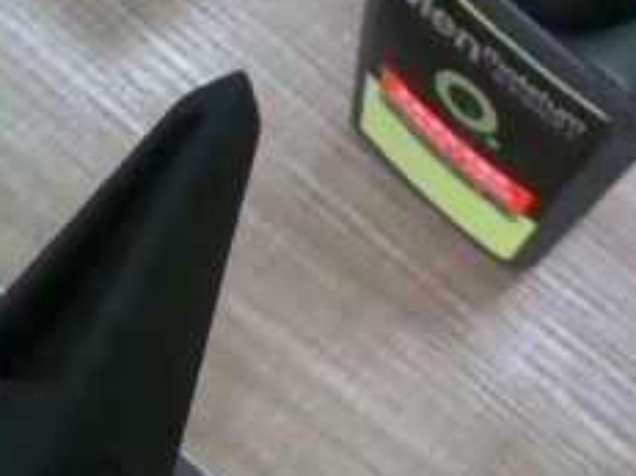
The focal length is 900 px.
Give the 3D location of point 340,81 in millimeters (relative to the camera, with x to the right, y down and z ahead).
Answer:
(7, -43, 249)

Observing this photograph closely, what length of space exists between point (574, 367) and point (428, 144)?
72mm

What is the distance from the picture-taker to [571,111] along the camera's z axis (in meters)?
0.154

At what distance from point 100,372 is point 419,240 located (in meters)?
0.160

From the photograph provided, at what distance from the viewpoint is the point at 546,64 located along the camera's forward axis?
149 millimetres

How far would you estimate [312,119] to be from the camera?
0.805 ft

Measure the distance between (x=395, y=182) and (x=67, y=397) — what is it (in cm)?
16.8

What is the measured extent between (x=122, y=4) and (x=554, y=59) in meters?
0.142

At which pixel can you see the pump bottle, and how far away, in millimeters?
(554, 37), 145 millimeters

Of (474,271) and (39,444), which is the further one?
(474,271)

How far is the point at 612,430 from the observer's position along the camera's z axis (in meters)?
0.226

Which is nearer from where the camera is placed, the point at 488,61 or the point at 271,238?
the point at 488,61

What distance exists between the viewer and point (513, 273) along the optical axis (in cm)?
23.6

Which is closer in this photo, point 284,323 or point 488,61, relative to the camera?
point 488,61

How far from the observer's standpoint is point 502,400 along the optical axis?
22.8cm

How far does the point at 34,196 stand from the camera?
9.40 inches

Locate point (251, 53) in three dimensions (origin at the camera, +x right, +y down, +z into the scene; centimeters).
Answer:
(-1.7, -5.0, 25.0)

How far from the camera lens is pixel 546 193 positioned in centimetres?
18.2
